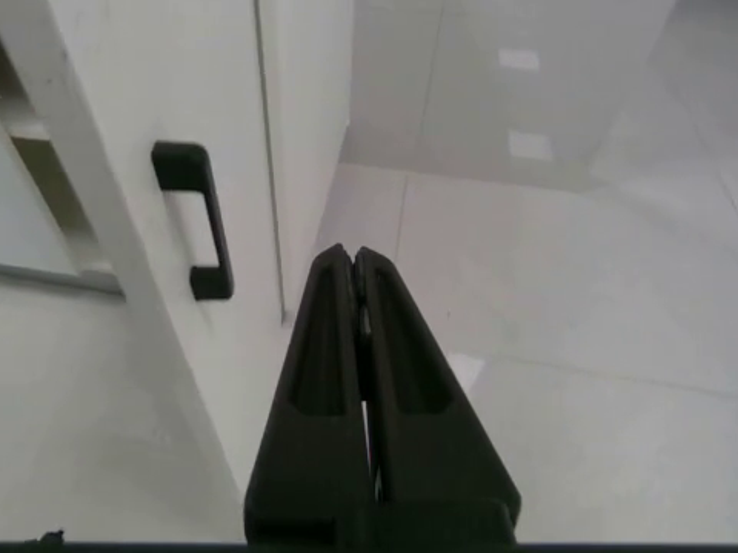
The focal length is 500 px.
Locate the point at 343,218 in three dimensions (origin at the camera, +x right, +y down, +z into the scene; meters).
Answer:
(-0.054, -0.118, 1.063)

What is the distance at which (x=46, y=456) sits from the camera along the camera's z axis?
29.20 inches

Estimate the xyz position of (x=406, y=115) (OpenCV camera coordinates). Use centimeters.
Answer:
(8.0, -34.3, 110.0)

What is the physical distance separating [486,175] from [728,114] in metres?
0.573

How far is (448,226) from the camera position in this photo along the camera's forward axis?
105.3 cm

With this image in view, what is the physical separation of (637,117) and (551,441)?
843 mm

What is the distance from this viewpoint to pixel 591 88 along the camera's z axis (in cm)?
100.3

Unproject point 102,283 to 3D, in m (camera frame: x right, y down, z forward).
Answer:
(-0.508, 0.014, 0.922)

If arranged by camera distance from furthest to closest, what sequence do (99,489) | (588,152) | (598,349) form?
(588,152)
(598,349)
(99,489)

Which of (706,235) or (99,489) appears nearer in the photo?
(99,489)

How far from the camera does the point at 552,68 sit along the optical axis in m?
0.984

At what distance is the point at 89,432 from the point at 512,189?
0.930m

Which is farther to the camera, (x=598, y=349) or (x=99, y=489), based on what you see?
(x=598, y=349)

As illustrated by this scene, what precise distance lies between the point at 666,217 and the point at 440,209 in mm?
441

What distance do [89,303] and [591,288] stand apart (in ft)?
3.046

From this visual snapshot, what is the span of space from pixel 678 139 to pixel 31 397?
141.5 cm

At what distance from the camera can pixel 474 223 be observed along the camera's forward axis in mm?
1056

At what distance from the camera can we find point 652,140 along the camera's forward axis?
3.938 ft

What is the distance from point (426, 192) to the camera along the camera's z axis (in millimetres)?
1107

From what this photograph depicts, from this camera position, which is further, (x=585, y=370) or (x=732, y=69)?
(x=732, y=69)

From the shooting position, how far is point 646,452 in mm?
795

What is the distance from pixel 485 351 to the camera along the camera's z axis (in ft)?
2.914

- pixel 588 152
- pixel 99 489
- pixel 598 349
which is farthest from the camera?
pixel 588 152
